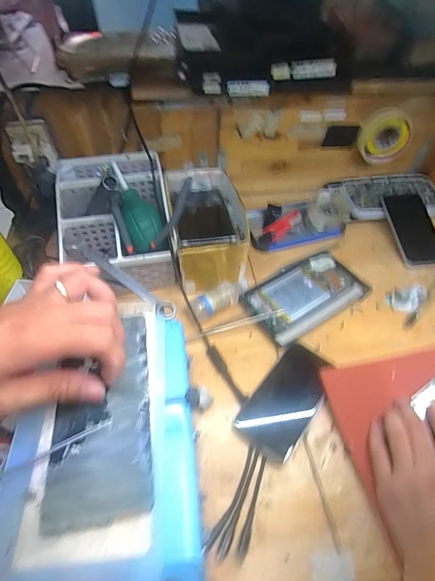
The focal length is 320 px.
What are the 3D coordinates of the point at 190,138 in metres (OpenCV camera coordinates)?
(-0.044, -0.248, 0.520)

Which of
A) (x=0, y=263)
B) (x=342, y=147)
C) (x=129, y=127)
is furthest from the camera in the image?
(x=342, y=147)

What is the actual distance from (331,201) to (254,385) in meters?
0.354

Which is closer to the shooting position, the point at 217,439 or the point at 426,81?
the point at 217,439

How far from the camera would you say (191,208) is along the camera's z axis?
54.6 centimetres

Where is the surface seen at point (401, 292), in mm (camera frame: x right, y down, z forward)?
(272, 2, 469)

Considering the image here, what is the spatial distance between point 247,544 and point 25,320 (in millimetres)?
281

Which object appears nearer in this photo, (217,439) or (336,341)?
(217,439)

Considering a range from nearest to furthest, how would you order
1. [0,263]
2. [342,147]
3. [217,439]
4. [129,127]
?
[217,439] < [0,263] < [129,127] < [342,147]

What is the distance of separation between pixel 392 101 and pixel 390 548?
1.859 ft

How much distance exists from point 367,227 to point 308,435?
37.9cm

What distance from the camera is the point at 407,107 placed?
499 millimetres

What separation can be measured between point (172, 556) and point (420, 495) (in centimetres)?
21.9

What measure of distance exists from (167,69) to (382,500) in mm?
562

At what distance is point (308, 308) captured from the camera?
1.476 feet

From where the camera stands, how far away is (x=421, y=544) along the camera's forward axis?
0.268 metres

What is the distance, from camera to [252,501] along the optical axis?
0.320 meters

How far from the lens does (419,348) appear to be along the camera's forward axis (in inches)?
16.55

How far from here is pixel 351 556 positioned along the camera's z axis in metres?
0.295

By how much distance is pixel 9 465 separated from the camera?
0.708ft

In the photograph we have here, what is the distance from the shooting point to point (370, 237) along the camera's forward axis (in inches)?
21.50

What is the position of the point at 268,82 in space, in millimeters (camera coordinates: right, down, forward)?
(66, -267, 409)

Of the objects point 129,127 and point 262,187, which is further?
point 262,187
